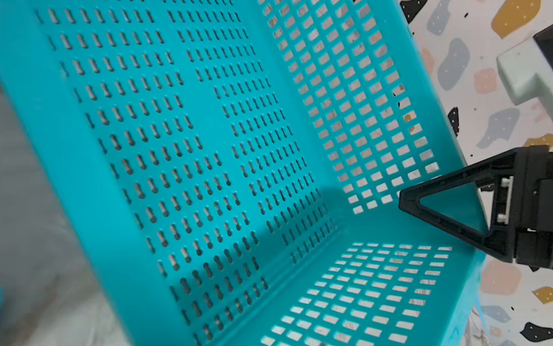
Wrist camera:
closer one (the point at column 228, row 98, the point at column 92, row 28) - The point at column 92, row 28.
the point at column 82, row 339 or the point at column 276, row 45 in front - The point at column 82, row 339.
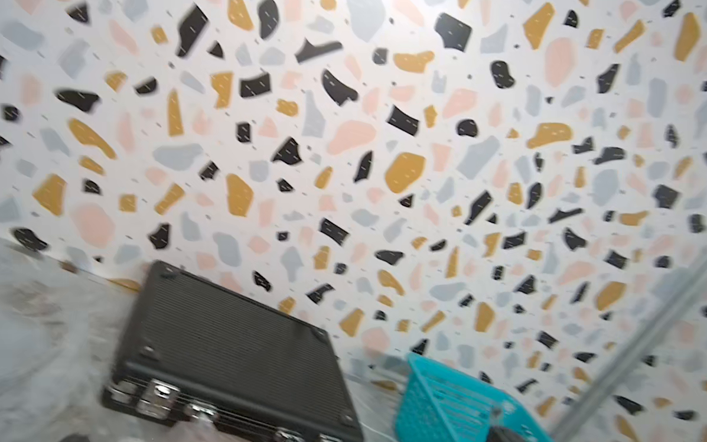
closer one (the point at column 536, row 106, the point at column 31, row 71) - The point at column 31, row 71.
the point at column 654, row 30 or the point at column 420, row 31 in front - The point at column 420, row 31.
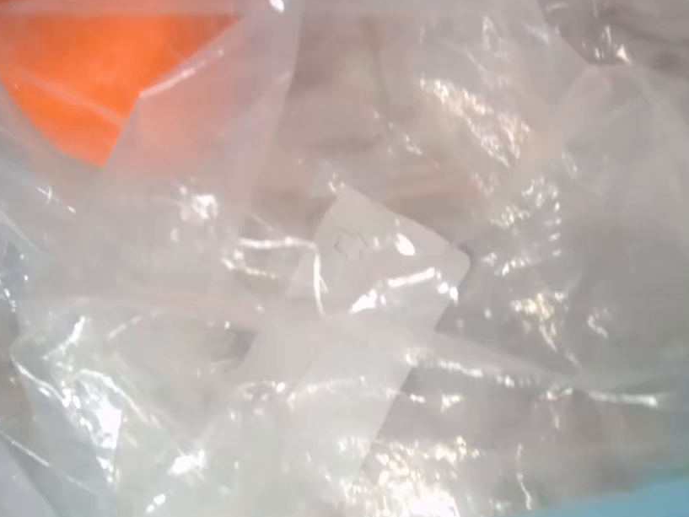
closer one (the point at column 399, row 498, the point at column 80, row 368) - The point at column 399, row 498.
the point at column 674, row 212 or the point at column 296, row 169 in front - The point at column 674, row 212.
